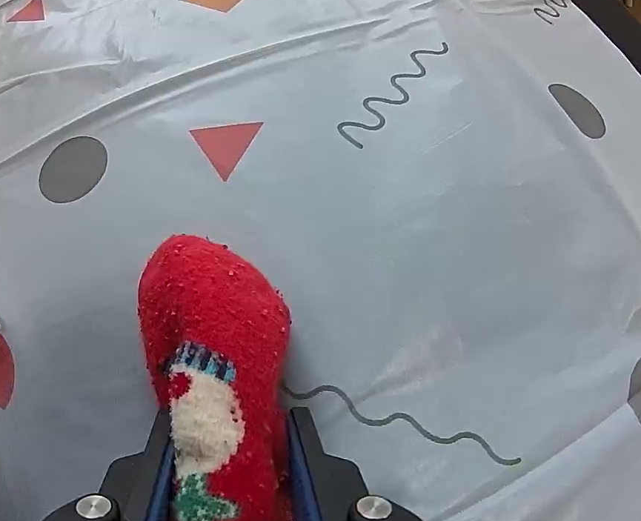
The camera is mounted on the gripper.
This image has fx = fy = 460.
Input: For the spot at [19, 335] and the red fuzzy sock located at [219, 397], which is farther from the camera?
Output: the spot at [19, 335]
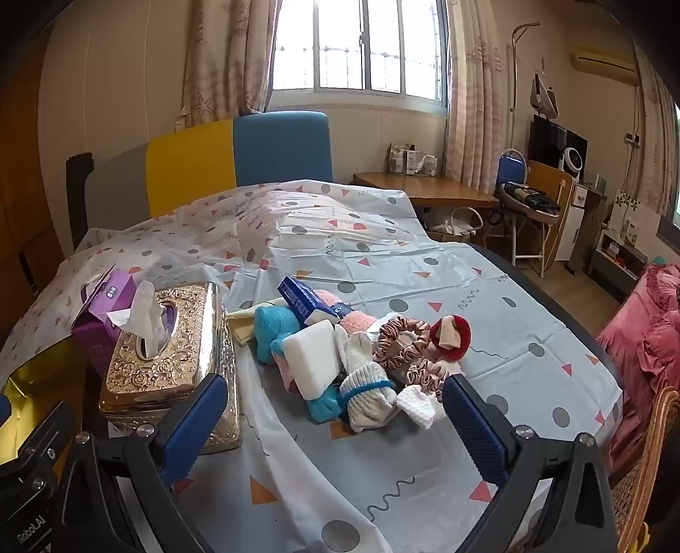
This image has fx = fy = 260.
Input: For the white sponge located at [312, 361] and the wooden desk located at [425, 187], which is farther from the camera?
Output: the wooden desk
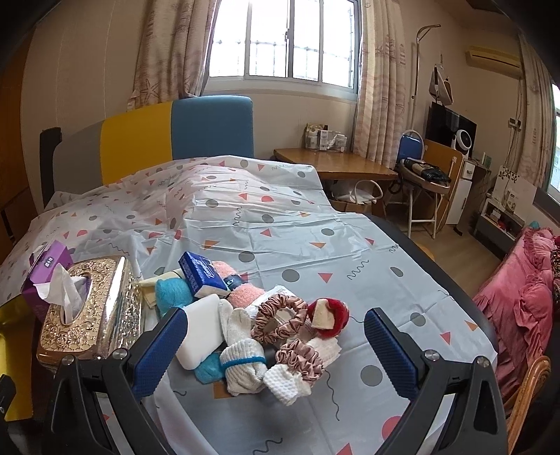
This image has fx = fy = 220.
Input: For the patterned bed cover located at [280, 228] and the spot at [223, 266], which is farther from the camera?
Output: the patterned bed cover located at [280, 228]
